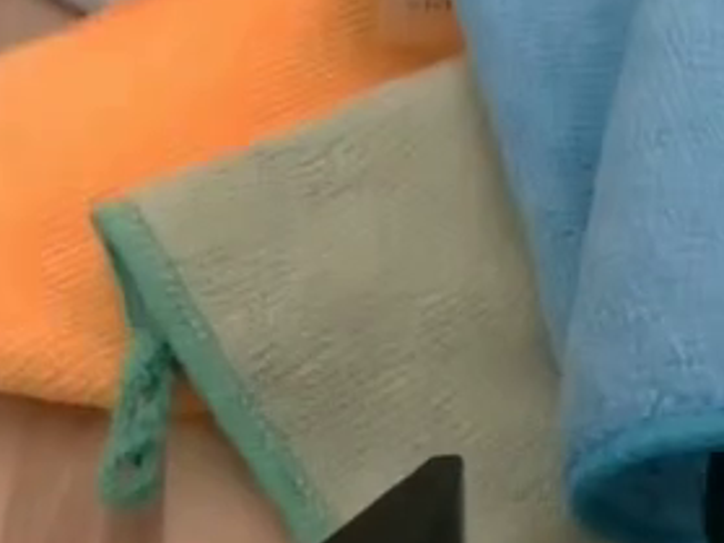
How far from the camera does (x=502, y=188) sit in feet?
0.486

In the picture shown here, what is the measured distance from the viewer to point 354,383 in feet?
0.439

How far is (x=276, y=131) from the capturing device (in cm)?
17.4

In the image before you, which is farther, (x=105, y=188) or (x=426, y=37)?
(x=426, y=37)

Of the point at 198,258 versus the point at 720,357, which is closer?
the point at 720,357

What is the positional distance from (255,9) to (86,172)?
5.6cm

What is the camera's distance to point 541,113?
0.452ft

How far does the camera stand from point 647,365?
0.097 metres

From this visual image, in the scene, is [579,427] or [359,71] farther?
[359,71]

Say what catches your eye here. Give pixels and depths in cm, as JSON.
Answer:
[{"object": "sage towel", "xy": [369, 315], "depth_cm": 13.9}]

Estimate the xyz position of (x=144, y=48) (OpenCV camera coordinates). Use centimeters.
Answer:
(-4.4, -4.6, 19.0)

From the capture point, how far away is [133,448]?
5.43 inches

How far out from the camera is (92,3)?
0.221m

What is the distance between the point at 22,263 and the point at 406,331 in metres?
0.066

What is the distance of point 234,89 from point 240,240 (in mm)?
46

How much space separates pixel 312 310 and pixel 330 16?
0.259 feet

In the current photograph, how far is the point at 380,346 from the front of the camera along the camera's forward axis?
5.37 inches

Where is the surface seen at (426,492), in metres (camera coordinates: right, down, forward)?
(0.007, 0.024, 0.090)
